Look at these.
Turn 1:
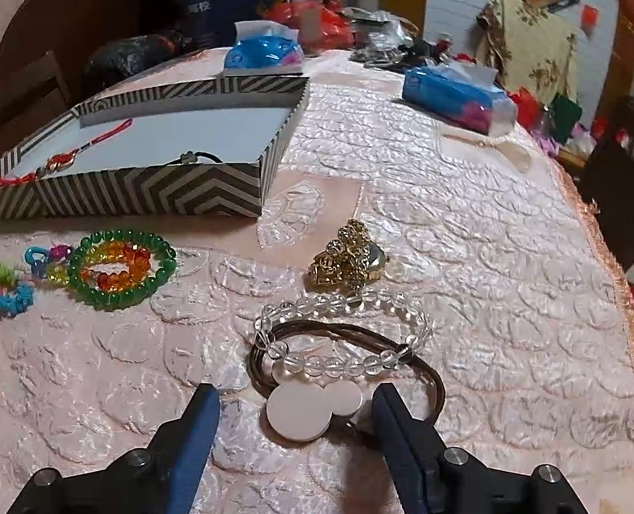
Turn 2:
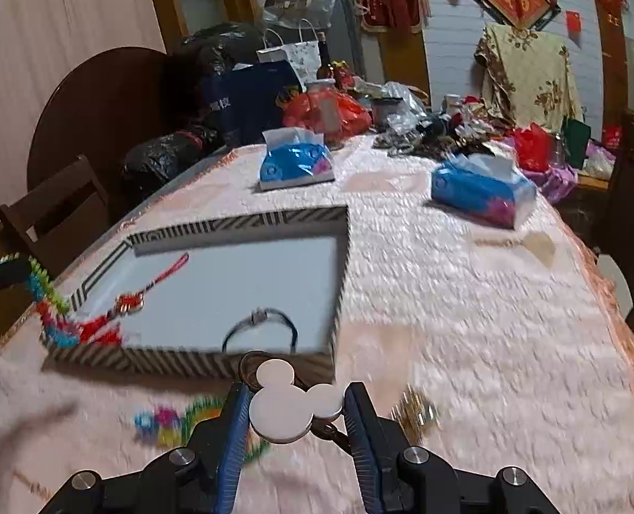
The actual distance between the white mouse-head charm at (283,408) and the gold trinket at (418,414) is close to 11.2 centimeters.
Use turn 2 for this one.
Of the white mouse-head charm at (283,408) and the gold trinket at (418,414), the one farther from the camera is the gold trinket.
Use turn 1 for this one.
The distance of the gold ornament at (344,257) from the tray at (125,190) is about 14.2 centimeters.
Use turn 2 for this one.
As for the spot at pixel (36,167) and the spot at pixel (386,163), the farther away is the spot at pixel (36,167).
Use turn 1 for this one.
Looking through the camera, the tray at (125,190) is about 18.3 centimeters away.
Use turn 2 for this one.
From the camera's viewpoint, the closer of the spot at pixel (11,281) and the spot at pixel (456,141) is the spot at pixel (11,281).
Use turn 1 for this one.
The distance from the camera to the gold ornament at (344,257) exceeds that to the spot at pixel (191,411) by 7.4 centimeters.
